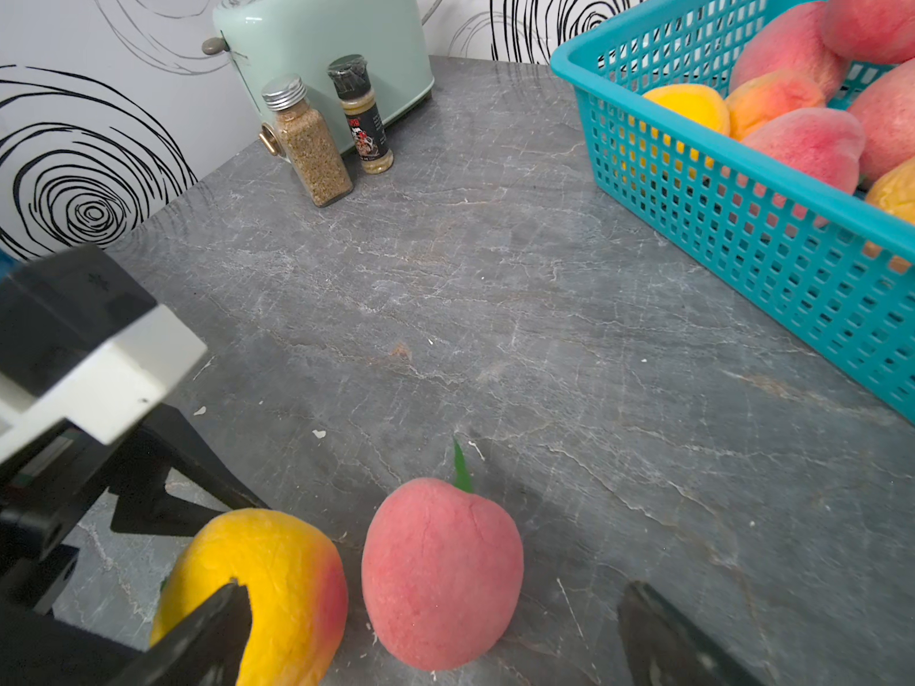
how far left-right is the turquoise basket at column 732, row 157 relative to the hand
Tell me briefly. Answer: That's 147 mm right.
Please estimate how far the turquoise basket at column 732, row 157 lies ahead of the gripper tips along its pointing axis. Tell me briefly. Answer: 149 mm from the fingertips.
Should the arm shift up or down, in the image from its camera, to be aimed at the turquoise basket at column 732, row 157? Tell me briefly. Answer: Head up to aim at the turquoise basket at column 732, row 157.
